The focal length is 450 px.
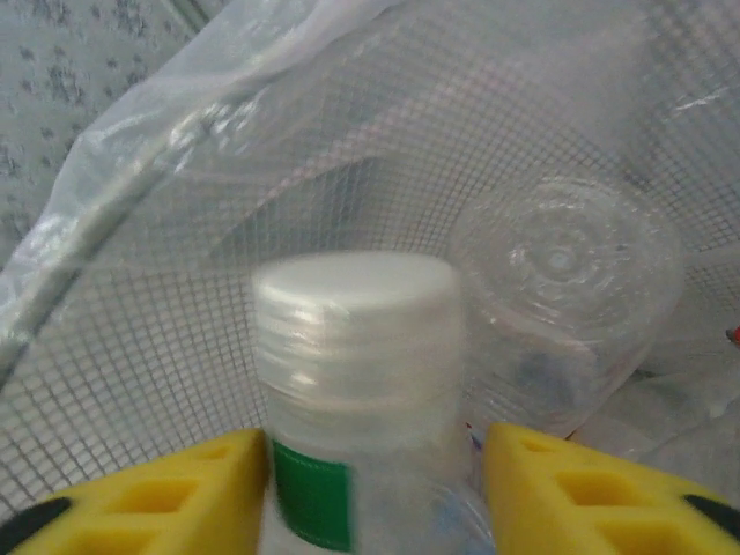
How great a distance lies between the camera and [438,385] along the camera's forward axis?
3.29 inches

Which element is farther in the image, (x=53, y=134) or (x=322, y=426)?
(x=53, y=134)

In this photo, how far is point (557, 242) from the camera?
14.8 cm

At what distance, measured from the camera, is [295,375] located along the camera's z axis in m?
0.081

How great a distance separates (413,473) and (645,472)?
38mm

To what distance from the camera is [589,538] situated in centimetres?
5.4

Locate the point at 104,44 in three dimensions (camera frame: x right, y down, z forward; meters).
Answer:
(-0.323, -0.283, 0.541)

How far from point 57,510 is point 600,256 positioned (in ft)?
0.487

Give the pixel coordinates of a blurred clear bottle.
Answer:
(359, 347)

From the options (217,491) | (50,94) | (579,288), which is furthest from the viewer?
(50,94)

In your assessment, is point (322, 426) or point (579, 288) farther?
point (579, 288)

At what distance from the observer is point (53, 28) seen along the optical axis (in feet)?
1.636

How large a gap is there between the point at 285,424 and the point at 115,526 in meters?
0.031

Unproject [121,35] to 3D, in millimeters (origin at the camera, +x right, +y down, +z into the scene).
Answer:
(-307, -299, 550)

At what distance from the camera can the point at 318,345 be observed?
7.9 cm

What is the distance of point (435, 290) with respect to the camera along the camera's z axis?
85 millimetres

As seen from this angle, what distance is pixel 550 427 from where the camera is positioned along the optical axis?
0.159 metres

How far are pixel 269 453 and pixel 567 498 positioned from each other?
55 millimetres
